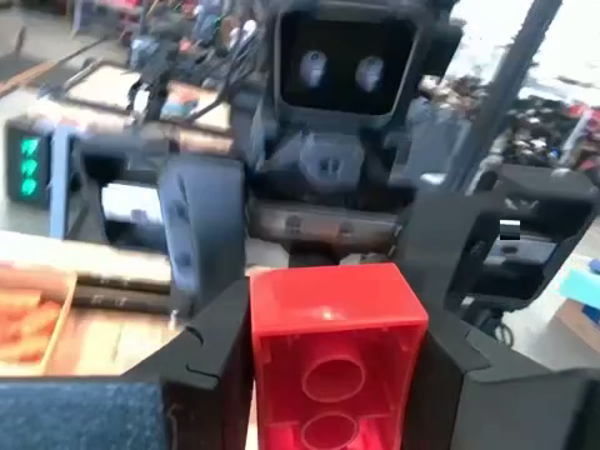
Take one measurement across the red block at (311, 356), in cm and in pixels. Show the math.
Physical size ~ 3.1 cm
Opposite edges: (255, 356), (416, 356)
Size in pixels = 416 - 255 = 161 px
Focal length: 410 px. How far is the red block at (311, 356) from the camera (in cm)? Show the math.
Depth = focal length * physical size / size in pixels = 410 * 3.1 / 161 = 7.9 cm
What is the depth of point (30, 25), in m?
5.817
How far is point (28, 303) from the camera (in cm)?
59.9
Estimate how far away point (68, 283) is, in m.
0.627
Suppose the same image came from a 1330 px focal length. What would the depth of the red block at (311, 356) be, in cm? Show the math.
Depth = focal length * physical size / size in pixels = 1330 * 3.1 / 161 = 25.6 cm
